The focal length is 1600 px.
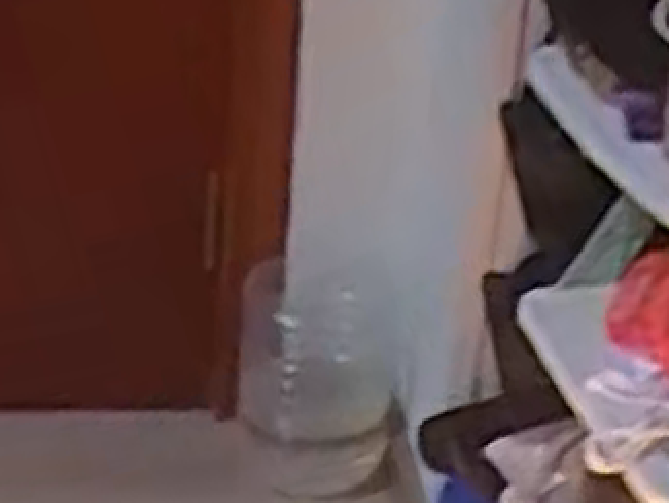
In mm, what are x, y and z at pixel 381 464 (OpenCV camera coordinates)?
(45, 205, 1532)

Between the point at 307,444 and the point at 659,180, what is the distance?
683 millimetres

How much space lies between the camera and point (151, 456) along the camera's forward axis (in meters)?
1.565

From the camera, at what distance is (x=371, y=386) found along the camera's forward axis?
59.41 inches

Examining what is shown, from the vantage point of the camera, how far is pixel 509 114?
1262 millimetres

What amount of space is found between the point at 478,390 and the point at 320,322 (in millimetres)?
192

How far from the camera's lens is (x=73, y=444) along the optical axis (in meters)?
1.583

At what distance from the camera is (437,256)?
139.1cm

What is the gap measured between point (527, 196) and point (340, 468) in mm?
476

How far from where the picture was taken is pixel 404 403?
148.0cm

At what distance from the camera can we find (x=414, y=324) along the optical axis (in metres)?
1.416

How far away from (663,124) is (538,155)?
23.7cm

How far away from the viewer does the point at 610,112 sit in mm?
881

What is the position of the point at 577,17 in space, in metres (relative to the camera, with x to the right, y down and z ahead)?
(0.167, -0.161, 1.096)

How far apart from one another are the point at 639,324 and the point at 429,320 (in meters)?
0.427

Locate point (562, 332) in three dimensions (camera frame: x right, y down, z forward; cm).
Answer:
(14.8, 5.2, 102.5)

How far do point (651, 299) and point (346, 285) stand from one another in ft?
1.889

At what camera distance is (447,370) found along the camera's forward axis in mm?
1426
